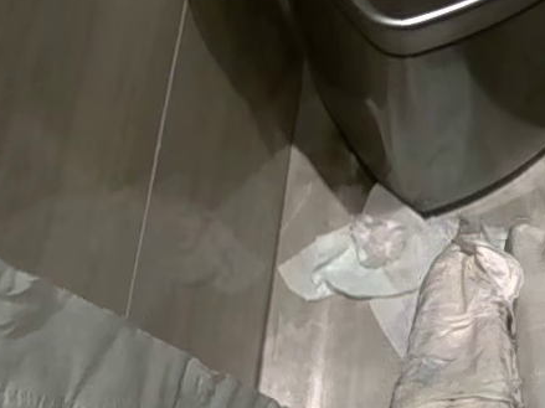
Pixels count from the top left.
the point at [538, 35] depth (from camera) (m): 0.518
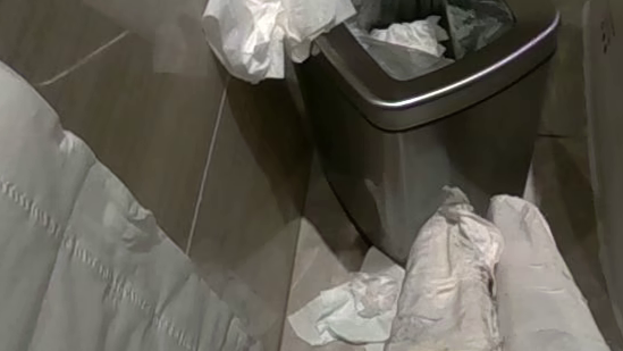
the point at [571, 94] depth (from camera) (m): 0.896
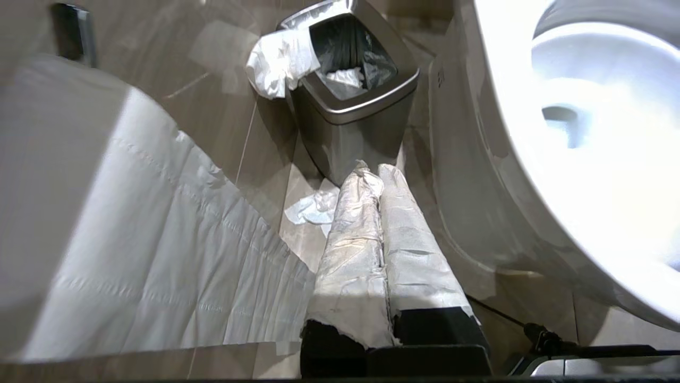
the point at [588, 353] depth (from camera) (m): 0.443
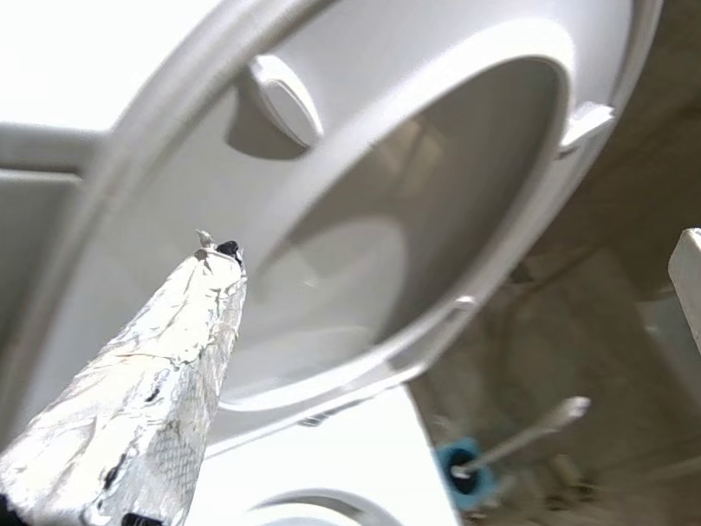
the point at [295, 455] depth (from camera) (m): 0.568
